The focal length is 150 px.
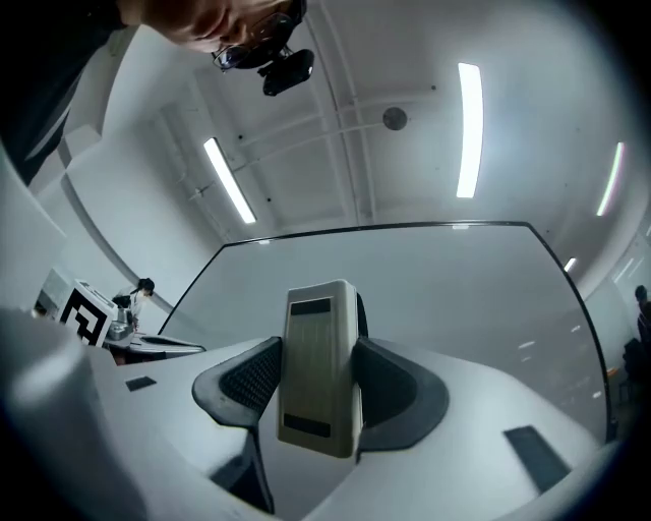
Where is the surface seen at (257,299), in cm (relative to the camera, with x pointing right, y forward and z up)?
(-17.6, 37.4, -10.5)

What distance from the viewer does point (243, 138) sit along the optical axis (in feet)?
5.751

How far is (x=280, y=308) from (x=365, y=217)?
2.149m

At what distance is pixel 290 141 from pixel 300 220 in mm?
1220

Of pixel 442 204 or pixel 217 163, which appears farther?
pixel 442 204

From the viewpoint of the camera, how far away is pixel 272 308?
34.1 cm

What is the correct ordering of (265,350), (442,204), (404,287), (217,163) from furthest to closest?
(442,204)
(217,163)
(404,287)
(265,350)

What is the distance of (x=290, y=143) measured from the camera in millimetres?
1734

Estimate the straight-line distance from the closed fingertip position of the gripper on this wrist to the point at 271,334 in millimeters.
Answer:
236

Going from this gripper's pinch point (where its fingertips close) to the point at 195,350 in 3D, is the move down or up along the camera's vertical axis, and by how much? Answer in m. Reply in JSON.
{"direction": "down", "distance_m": 0.074}

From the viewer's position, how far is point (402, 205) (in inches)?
84.08

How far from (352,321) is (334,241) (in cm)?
36.2

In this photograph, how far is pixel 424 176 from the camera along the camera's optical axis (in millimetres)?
1757

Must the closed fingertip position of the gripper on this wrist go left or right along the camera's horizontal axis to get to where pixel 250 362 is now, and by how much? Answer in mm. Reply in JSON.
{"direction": "left", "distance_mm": 33}

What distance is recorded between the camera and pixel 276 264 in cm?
45.5

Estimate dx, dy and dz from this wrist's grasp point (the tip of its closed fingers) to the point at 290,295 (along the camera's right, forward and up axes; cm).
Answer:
(-1.9, 0.5, 2.6)

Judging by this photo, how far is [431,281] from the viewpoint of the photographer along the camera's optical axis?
0.875 ft

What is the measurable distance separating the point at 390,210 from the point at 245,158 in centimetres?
238.1

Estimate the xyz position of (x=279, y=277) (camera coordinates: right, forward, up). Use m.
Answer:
(-0.126, 0.409, -0.049)

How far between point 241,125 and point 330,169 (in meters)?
1.488

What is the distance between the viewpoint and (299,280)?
0.379m

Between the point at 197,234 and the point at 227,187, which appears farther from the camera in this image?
the point at 197,234

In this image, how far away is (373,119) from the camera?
1.304 m

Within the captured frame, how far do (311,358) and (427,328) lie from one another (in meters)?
0.221

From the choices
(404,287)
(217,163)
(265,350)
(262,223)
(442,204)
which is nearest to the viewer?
(265,350)

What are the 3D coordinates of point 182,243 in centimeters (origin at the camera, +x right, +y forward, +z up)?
(-249.0, 210.4, 27.6)

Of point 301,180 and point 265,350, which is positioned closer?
point 265,350
